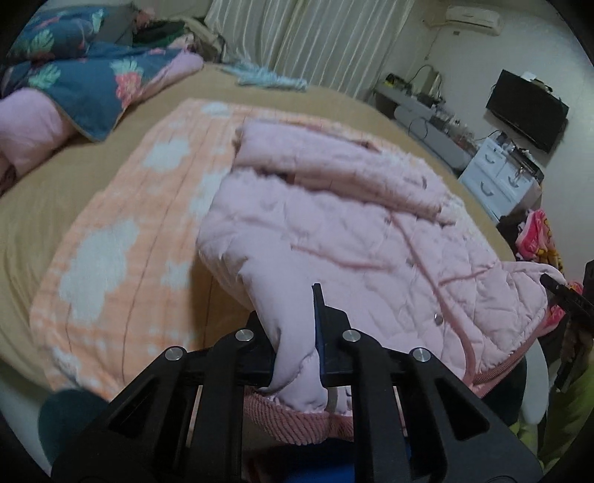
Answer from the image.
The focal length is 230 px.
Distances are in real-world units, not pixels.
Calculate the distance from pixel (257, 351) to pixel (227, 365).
Just about 1.5 cm.

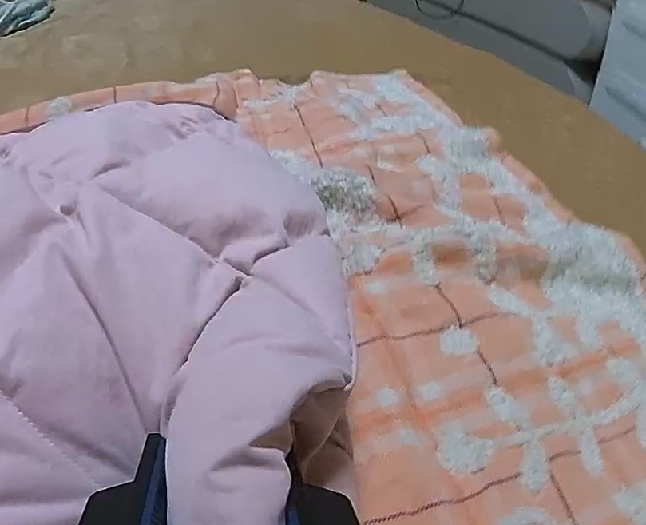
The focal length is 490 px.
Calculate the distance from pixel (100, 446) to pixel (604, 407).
Just about 20.1 cm.

